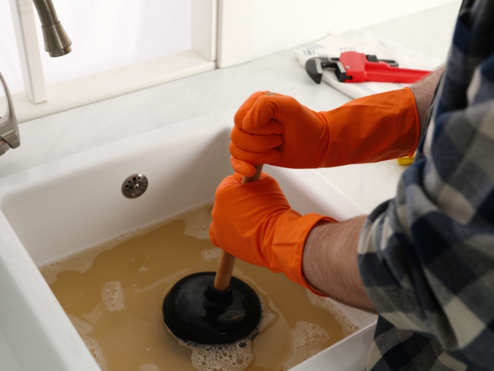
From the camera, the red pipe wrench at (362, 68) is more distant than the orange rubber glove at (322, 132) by 324 millimeters.
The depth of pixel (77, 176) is 1048 millimeters.
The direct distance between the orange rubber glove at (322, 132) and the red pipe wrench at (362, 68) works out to 362 millimeters.
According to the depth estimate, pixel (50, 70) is 1376 millimeters from the camera.
